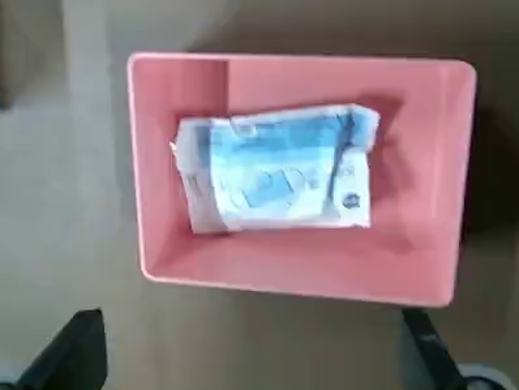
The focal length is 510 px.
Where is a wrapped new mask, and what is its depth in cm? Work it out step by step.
Pixel: (281, 171)
Edges: (179, 172), (368, 165)
Size in pixels = sqrt((368 - 179)**2 + (172 - 165)**2) = 189 px
True size ~ 22.1 cm
Depth = focal length * true size / size in pixels = 510 * 22.1 / 189 = 59.6 cm
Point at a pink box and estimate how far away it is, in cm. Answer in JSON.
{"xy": [294, 273], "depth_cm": 54.5}
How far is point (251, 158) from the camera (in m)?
0.57
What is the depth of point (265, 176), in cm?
57.0
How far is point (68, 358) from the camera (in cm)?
11.5
